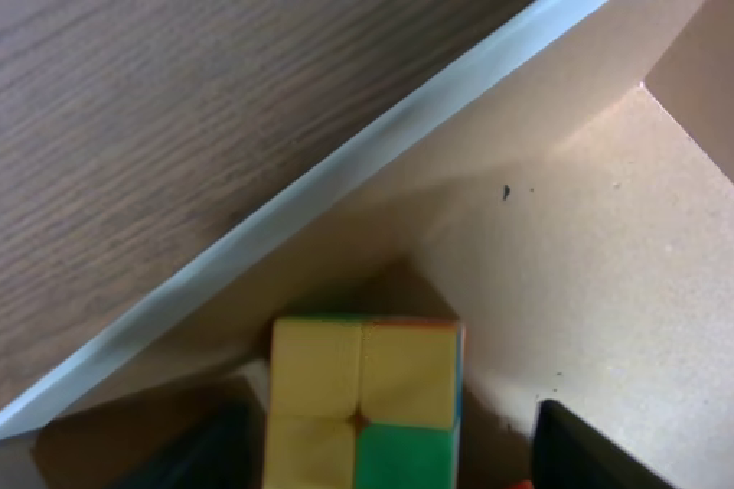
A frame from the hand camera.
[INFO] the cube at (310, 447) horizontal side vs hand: left
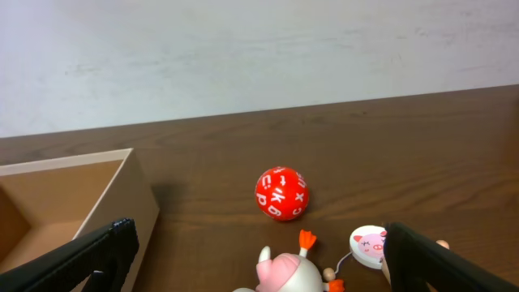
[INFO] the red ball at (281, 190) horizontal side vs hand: right
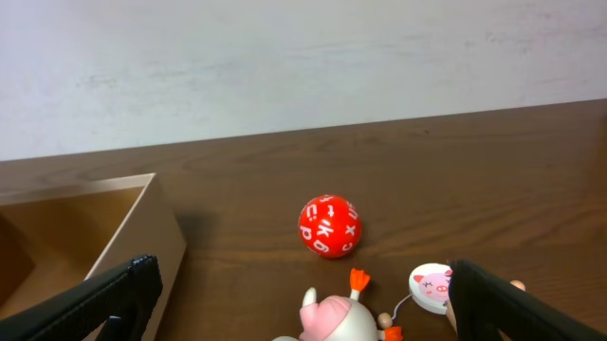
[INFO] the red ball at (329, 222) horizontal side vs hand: right
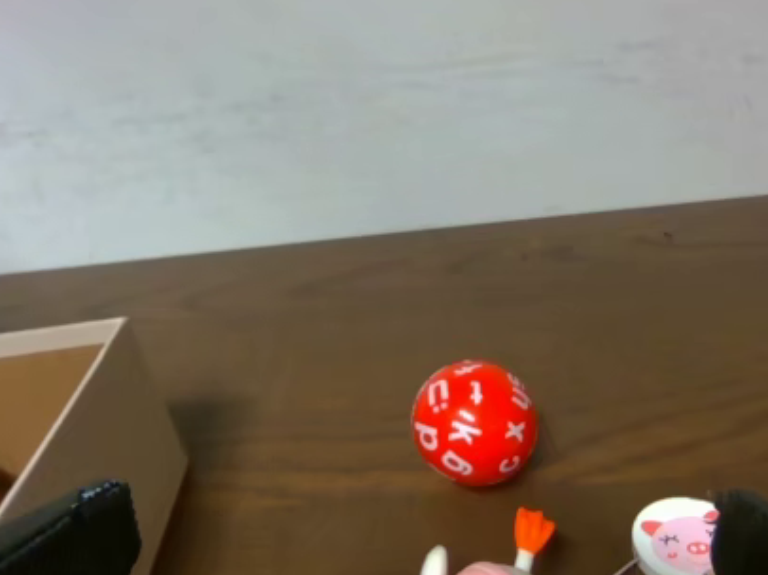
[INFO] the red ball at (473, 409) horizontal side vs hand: right
